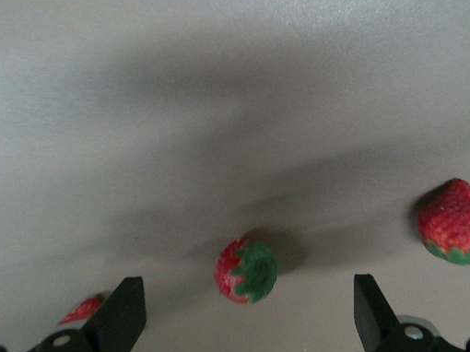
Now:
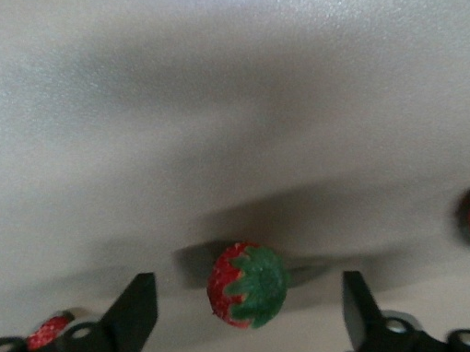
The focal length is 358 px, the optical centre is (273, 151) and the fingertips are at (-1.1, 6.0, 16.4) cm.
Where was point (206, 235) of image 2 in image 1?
[208, 213]
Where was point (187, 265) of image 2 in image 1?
[192, 236]
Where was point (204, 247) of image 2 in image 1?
[206, 222]
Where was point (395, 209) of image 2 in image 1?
[362, 212]
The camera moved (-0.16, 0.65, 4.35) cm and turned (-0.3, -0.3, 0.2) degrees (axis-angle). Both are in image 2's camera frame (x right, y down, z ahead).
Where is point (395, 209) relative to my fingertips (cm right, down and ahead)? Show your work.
Match in image 1: (362, 212)
Lens distortion: small
With the camera's turn undone = (362, 212) rotated by (0.3, 0.3, -0.2) degrees = (364, 210)
Shift in x = 364 - 395 = -31 px
Pixels from centre = 364 - 273 = 91 px
Depth = (focal length · move right - pixels from centre · move ahead) / shift = (358 · (-0.16) - 91 · 4.35) / (-31) = (-57.28 - 395.85) / (-31) = -453.13 / (-31) = 14.6 cm
Right of the camera = (x - centre x) · depth / focal length = (395 - 273) · 14.6 / 358 = 5.0 cm
Down from the camera = (y - centre y) · depth / focal length = (209 - 151) · 14.6 / 358 = 2.4 cm
Offset = (right, down, depth) - fingertips = (5.0, 2.4, 14.6) - (-1.1, 6.0, 16.4) = (6.1, -3.6, -1.8) cm
Between the fingers? no
